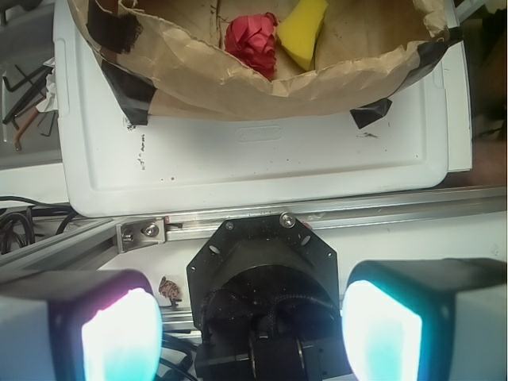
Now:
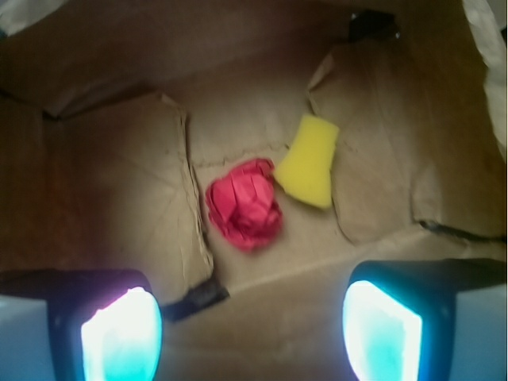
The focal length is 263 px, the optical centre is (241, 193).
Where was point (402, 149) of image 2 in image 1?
[373, 42]
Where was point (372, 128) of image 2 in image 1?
[356, 22]
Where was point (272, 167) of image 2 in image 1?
[276, 22]
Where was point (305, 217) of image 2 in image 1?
[292, 73]
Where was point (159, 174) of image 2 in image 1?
[194, 19]
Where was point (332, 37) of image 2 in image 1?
out of view
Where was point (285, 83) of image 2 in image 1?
out of view
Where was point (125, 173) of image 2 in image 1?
[169, 14]
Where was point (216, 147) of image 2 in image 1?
[239, 10]
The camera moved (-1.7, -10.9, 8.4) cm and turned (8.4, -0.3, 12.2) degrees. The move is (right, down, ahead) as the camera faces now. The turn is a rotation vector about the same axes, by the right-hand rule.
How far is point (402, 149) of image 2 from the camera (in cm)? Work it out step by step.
Match in image 1: (373, 42)
Lens distortion: too large to triangulate
Depth ≈ 19.6 cm
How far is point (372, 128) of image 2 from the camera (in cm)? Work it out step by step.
Match in image 1: (356, 22)
Lens distortion: too large to triangulate
Depth ≈ 20.0 cm
